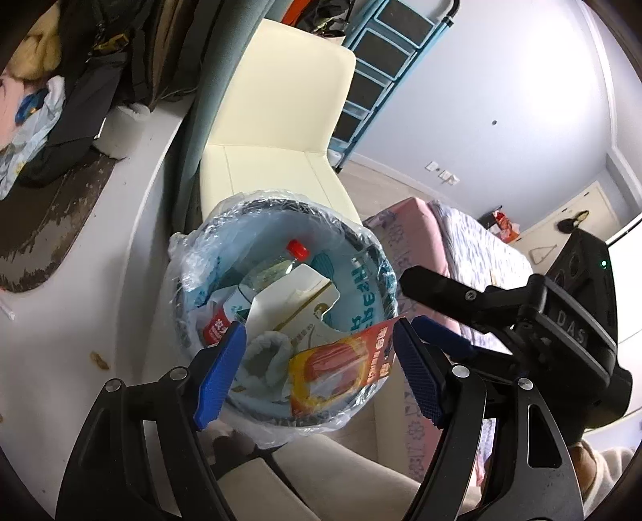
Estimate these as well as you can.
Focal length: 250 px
Prompt: Where in the image do you see the white carton, and how far from the camera (in millimeters)?
Response: [289, 305], 311 mm

Prompt: How far does the camera sit from the red-capped bottle? Tell me briefly.
Response: 330 mm from the camera.

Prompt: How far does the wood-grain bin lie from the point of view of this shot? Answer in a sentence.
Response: I can't find the wood-grain bin in this picture.

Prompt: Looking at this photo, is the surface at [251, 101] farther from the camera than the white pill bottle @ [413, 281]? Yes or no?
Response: This image doesn't seem to have a white pill bottle in it.

Prompt: Is it the surface at [183, 198] or the round trash bin @ [281, 202] that's farther from the camera? Answer in a sentence.
Response: The surface at [183, 198] is the more distant one.

